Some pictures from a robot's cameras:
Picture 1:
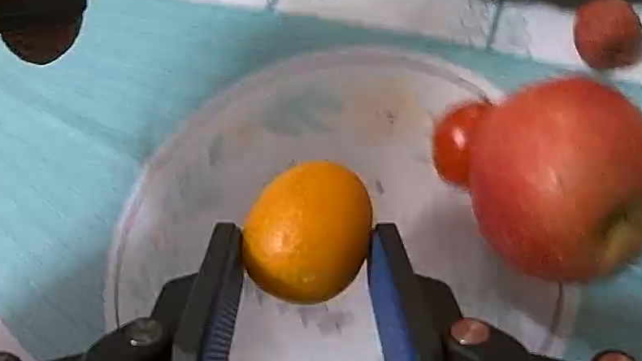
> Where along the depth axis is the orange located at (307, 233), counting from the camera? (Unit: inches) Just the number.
4.0
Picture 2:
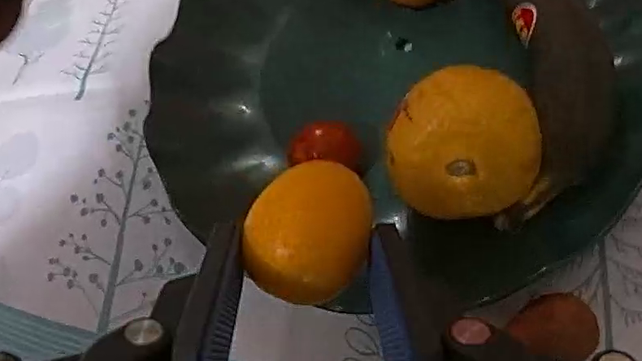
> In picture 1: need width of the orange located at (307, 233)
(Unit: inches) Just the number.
1.2
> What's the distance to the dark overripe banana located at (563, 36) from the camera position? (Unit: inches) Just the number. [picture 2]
6.8
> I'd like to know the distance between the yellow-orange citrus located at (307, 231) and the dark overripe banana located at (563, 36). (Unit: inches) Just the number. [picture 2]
5.2
